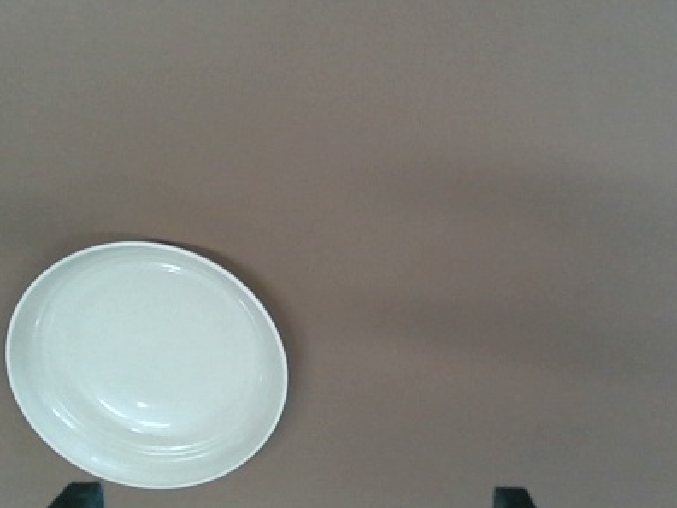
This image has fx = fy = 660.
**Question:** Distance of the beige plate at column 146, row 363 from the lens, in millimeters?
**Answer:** Around 490mm

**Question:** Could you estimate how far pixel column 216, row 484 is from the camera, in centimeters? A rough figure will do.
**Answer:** Around 53cm

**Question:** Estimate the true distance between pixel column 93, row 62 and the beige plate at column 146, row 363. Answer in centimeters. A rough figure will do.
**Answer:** Around 21cm

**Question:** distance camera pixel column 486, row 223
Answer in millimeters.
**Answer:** Around 457mm

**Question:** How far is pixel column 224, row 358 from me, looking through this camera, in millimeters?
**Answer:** Around 488mm

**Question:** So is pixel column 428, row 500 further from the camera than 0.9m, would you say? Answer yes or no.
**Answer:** No

